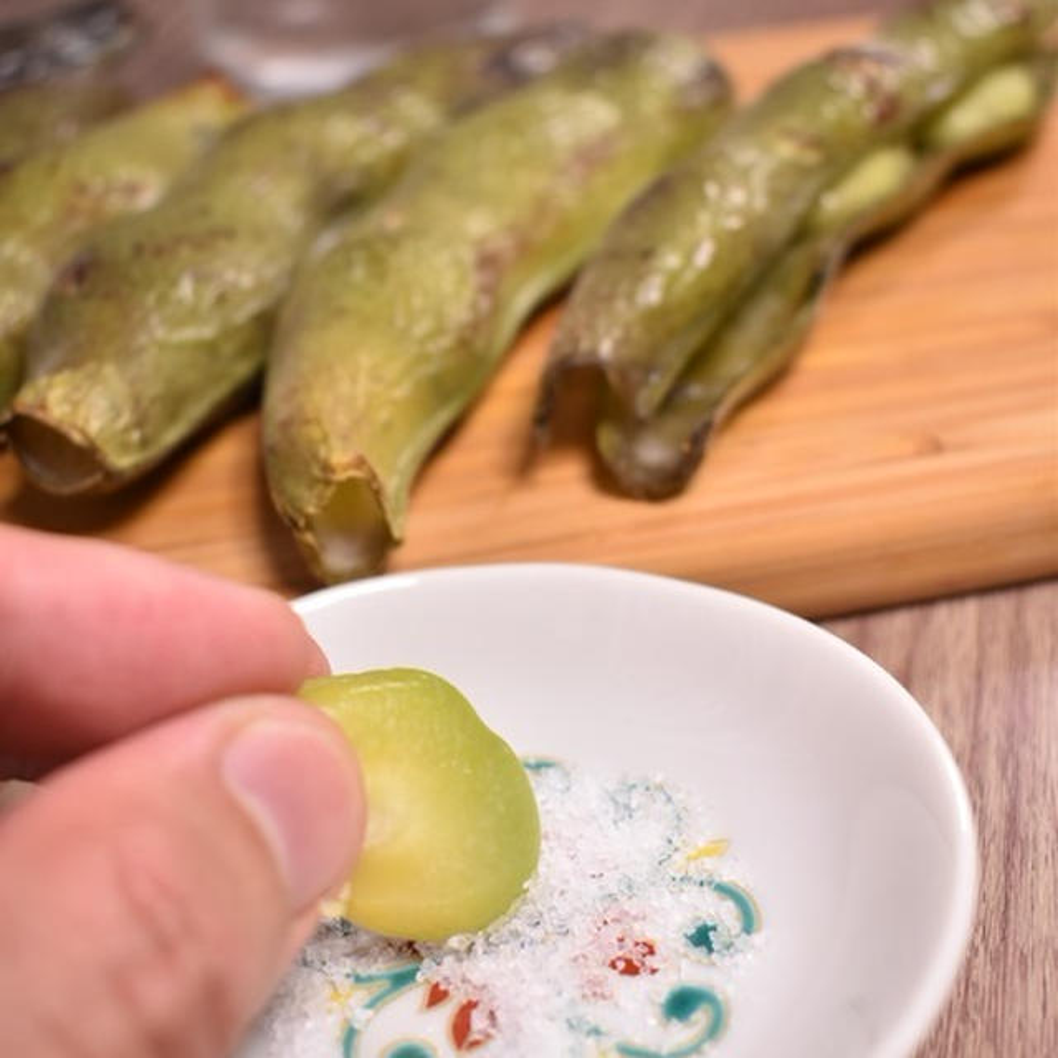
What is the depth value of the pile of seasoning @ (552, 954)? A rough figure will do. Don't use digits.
Twenty-nine centimetres.
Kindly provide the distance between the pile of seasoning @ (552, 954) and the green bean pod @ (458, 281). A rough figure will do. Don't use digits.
Fourteen centimetres.
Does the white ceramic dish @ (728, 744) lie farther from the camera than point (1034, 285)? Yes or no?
No.
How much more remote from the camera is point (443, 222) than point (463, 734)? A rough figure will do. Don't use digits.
Twelve centimetres.
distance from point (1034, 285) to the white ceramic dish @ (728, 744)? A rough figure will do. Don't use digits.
Thirteen centimetres.
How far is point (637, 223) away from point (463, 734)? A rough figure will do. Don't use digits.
Fourteen centimetres.
